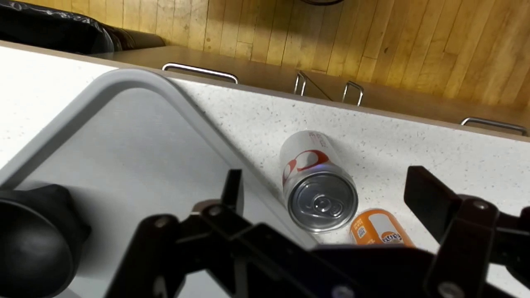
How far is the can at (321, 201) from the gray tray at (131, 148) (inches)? Approx. 8.2 in
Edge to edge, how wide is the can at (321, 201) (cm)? Approx. 5.0 cm
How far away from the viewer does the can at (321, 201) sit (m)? Approx. 0.230 m
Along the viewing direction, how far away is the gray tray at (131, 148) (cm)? Approx. 31.8 cm
